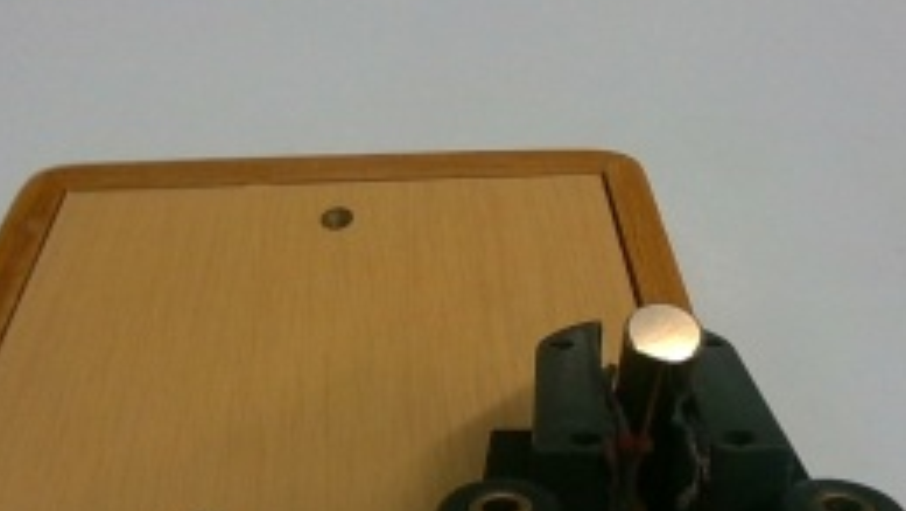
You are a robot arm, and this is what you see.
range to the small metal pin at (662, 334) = 0.08 metres
